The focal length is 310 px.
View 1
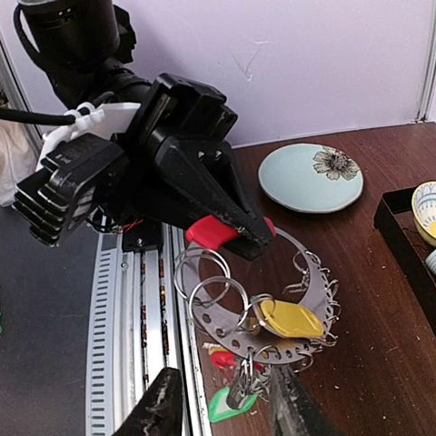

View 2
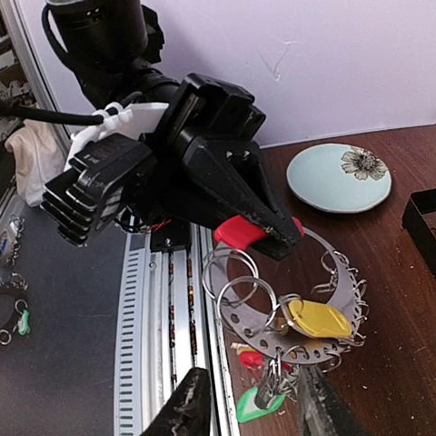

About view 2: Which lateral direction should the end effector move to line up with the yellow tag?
Right.
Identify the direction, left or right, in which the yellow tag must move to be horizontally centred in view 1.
Left.
